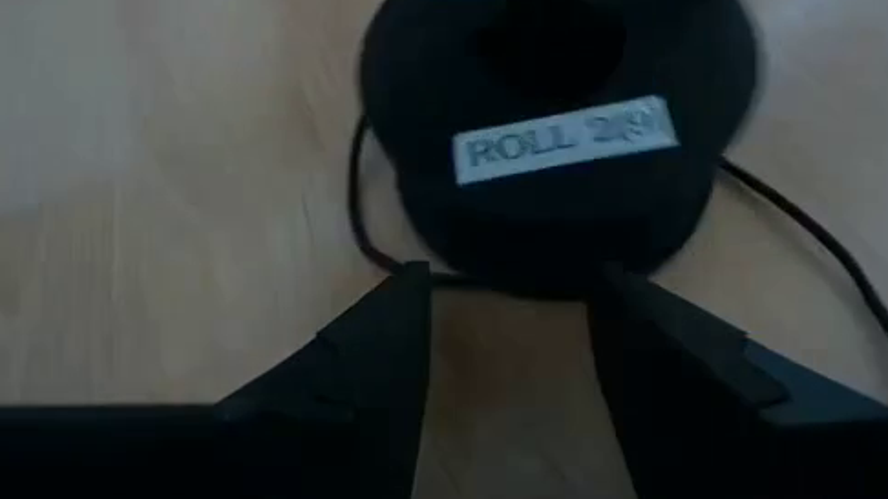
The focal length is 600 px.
Input: How far sideways, vertically and forward or back is the small round black spool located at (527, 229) from the tool tip? [millimeters]
Output: right: 0 millimeters; up: 18 millimeters; back: 15 millimeters
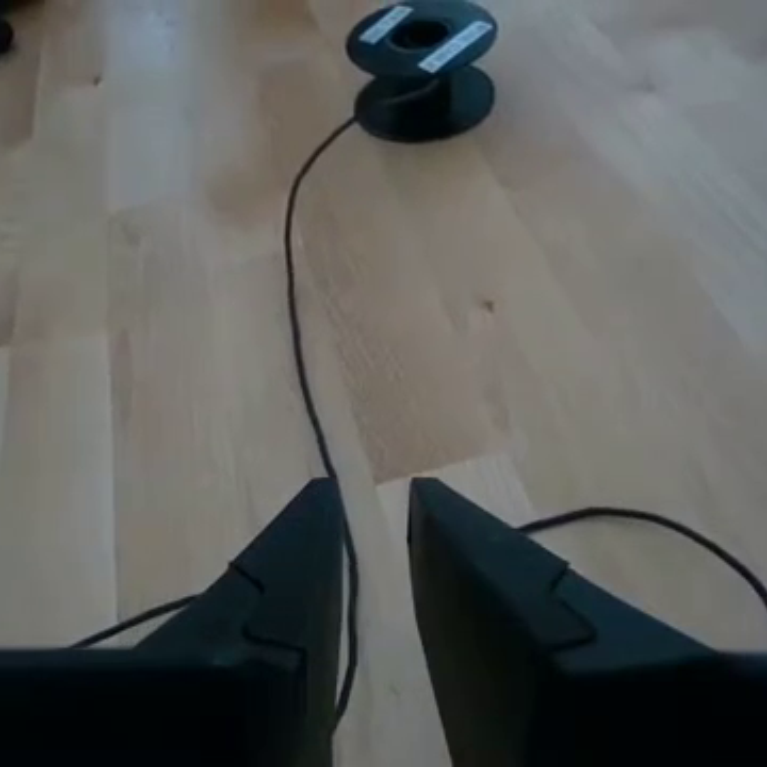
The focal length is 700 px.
Input: How far sideways, vertically and forward or back is the small black spool from the tool tip? [millimeters]
Output: right: 38 millimeters; up: 93 millimeters; forward: 256 millimeters
